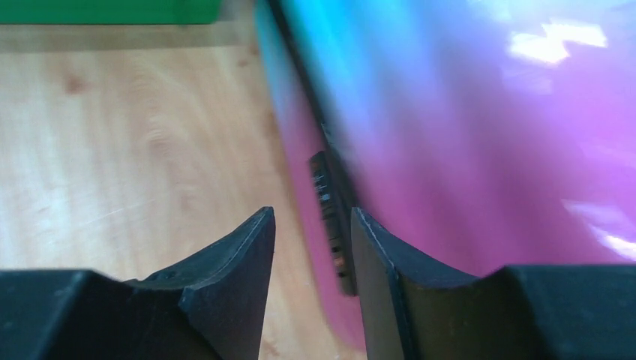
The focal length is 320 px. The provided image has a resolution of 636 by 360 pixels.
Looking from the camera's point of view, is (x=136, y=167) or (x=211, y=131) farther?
(x=211, y=131)

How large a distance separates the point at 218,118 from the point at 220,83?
0.036 meters

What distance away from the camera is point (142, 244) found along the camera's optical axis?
24.3 cm

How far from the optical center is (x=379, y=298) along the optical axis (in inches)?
3.60

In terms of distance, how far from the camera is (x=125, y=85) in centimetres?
27.0

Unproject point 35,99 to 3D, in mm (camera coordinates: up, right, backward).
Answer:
(60, -211, -241)

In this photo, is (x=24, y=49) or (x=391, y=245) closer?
(x=391, y=245)

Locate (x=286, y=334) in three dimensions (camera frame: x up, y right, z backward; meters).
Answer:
(-0.130, -0.024, -0.267)

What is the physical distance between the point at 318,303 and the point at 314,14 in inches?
9.21

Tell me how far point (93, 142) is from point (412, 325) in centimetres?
27.3

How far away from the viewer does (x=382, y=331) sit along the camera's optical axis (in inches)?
3.52

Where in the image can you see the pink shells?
[465, 135]

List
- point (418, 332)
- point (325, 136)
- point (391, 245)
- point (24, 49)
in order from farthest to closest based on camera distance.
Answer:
point (24, 49) > point (325, 136) > point (391, 245) > point (418, 332)

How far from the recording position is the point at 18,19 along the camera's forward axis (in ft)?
0.813

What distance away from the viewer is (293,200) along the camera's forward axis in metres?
0.302

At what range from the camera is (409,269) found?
78 millimetres

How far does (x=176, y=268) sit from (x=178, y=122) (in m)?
0.226

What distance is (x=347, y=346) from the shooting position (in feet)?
0.932
